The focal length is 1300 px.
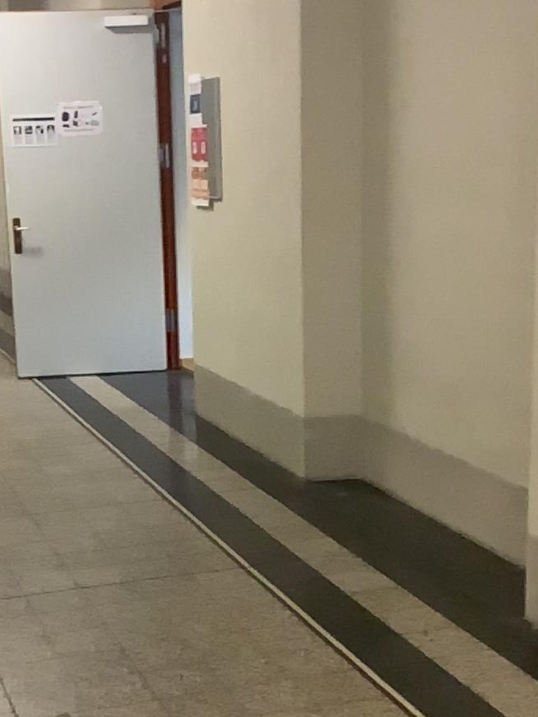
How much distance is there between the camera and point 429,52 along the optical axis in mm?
5064

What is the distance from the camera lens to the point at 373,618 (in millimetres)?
4193

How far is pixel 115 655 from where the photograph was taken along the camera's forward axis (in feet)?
12.8

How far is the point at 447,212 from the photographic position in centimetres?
506

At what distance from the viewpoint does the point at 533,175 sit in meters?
4.32

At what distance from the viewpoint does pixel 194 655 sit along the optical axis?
3898 millimetres

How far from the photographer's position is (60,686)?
145 inches
